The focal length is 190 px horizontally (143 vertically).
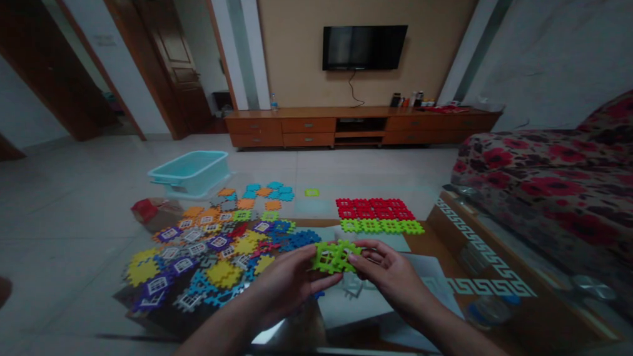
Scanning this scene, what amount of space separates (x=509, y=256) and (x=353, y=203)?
0.456 meters

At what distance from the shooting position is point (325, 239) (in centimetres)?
55.7

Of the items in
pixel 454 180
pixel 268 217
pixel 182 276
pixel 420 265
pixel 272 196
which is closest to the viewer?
pixel 182 276

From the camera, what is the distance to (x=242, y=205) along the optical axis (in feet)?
2.142

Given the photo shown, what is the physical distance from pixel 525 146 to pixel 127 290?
1720 mm

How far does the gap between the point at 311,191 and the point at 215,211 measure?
0.337 metres

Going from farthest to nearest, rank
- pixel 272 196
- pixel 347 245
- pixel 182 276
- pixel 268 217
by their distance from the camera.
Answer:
pixel 272 196
pixel 268 217
pixel 182 276
pixel 347 245

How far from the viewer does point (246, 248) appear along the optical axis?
0.506 metres

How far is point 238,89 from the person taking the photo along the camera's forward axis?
1.820 meters

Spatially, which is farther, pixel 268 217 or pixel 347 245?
pixel 268 217

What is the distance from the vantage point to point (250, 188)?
747 mm

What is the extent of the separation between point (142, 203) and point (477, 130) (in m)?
2.753

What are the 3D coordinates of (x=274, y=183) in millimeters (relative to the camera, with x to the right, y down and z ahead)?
(-171, 28, 787)

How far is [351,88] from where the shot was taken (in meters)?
1.857

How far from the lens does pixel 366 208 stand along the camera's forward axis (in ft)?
2.129

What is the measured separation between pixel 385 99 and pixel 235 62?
61.68 inches

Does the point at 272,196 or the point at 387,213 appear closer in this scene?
the point at 387,213

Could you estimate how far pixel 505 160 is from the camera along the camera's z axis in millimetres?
963

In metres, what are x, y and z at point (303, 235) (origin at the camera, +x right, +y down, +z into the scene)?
(-0.037, 0.202, 0.544)

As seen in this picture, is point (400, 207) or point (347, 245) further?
point (400, 207)

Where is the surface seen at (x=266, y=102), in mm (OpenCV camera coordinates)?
(-538, -1065, 1949)

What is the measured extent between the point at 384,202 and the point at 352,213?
0.127 metres

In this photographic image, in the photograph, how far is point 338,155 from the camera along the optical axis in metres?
1.953
